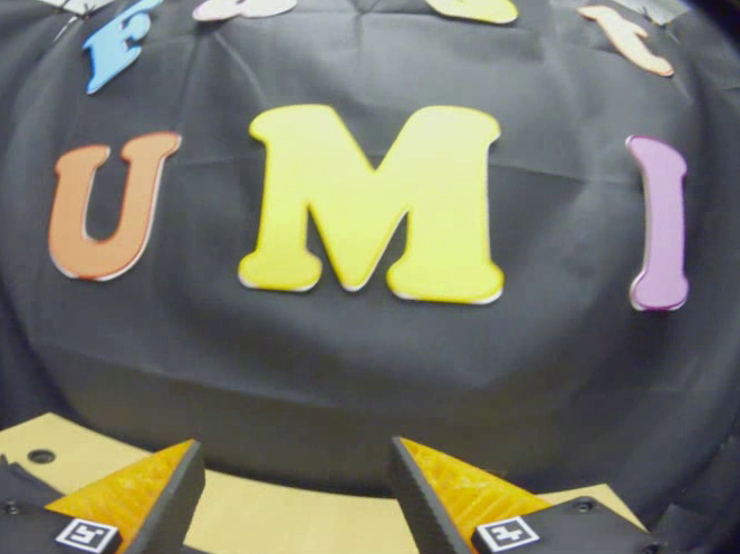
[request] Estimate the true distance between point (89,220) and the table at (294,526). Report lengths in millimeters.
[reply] 692
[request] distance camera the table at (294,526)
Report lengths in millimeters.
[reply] 358
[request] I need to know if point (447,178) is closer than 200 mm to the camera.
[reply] no
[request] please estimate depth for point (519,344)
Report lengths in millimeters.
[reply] 499
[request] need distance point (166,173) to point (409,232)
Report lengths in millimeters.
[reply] 441
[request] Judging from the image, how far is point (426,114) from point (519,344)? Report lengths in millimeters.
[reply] 427
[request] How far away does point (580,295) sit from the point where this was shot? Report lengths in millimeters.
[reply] 491
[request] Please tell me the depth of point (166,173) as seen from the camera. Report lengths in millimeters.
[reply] 546
